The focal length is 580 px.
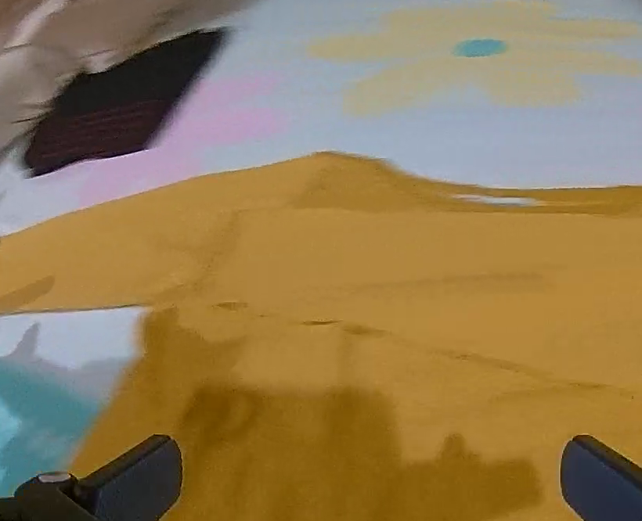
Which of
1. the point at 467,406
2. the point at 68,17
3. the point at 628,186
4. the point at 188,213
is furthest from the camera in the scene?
the point at 68,17

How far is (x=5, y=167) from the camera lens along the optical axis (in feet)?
2.112

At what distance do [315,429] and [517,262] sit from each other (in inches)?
5.60

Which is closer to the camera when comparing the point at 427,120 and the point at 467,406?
the point at 467,406

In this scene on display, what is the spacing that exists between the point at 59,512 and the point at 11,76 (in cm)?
76.0

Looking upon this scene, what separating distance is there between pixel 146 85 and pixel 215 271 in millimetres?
357

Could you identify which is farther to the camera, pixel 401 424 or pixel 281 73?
pixel 281 73

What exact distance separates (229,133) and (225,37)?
250 mm

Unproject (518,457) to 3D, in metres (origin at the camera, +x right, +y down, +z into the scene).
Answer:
(0.084, 0.084, 0.231)

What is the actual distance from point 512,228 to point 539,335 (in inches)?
3.11

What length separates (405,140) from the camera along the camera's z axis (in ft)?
1.437

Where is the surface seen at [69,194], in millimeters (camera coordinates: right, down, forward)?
(-246, -68, 533)

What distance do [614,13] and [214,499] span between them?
57.2 cm

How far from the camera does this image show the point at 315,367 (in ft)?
0.986

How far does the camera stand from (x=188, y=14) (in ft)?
2.680

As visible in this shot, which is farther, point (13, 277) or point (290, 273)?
point (13, 277)

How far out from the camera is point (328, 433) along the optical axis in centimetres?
27.0

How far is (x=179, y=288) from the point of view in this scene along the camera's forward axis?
374mm

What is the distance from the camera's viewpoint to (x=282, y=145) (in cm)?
47.7

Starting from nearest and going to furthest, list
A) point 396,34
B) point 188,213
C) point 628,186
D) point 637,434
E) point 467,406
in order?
point 637,434 → point 467,406 → point 628,186 → point 188,213 → point 396,34

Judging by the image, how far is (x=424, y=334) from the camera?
0.294 meters

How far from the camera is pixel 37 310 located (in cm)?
40.9

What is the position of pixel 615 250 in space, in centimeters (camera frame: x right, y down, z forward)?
(16.0, -0.8, 29.1)
